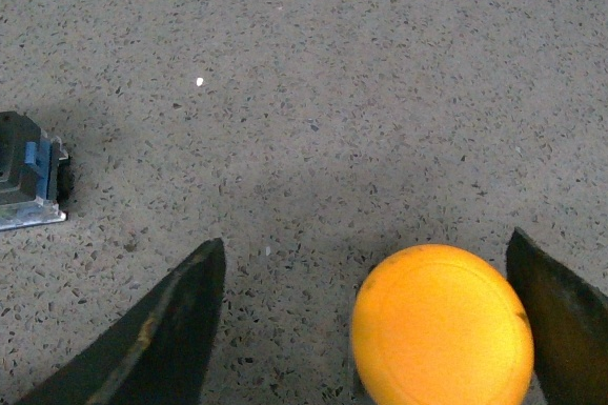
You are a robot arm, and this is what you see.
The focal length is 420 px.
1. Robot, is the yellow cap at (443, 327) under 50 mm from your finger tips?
yep
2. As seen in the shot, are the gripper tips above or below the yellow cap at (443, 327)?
above
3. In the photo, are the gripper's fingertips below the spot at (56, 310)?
nope
